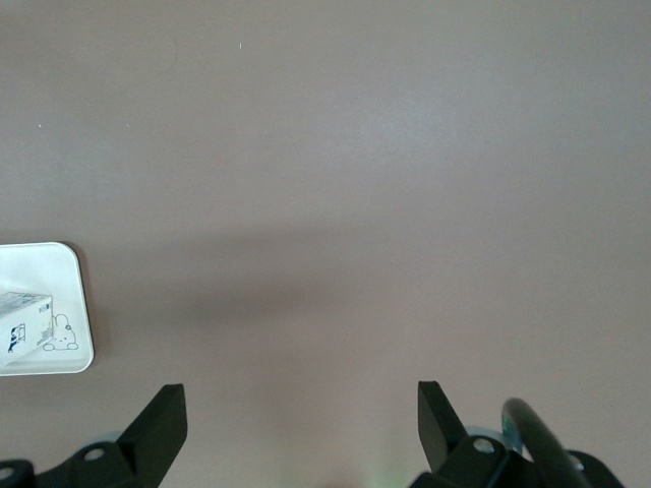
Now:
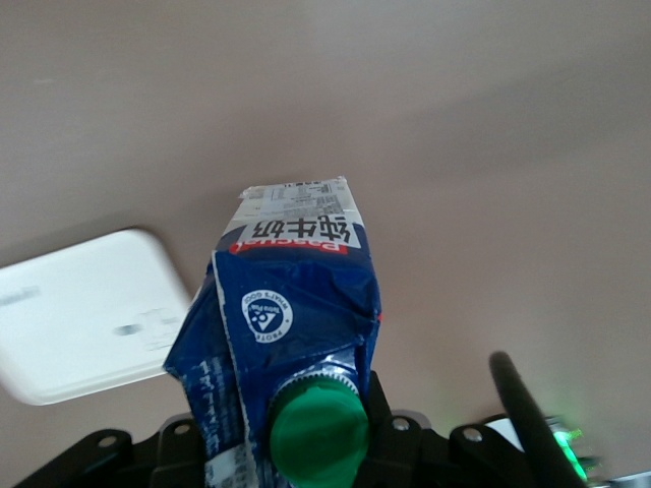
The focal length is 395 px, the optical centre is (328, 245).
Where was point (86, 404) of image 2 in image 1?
out of view
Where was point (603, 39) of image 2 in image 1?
[428, 196]
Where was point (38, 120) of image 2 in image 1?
[23, 148]
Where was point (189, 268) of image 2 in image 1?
[96, 286]
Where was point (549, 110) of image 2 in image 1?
[389, 235]
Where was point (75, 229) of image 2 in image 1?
[19, 231]
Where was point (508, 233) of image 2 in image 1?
[351, 322]
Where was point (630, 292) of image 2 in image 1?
[450, 401]
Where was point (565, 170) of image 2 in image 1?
[399, 283]
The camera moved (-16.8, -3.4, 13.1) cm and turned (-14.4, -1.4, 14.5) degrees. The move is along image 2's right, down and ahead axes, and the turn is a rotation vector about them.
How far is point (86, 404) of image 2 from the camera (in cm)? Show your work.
Match in image 1: out of view, so can't triangulate
Estimated depth ≈ 60.2 cm
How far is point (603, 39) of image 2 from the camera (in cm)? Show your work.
Match in image 1: (428, 196)
Lens distortion: small
Corrected for the turn = (428, 196) rotated by (14.4, 1.4, -14.5) degrees = (416, 62)
Shift in x = 416 − 603 = -187 px
Pixels from centre = 416 − 328 = 88 px
Depth = (focal length × move right − pixels from centre × move ahead) ÷ shift = (395 × (-16.8) − 88 × 13.1) ÷ (-187) = (-6636 − 1152.8) ÷ (-187) = -7788.8 ÷ (-187) = 41.7 cm
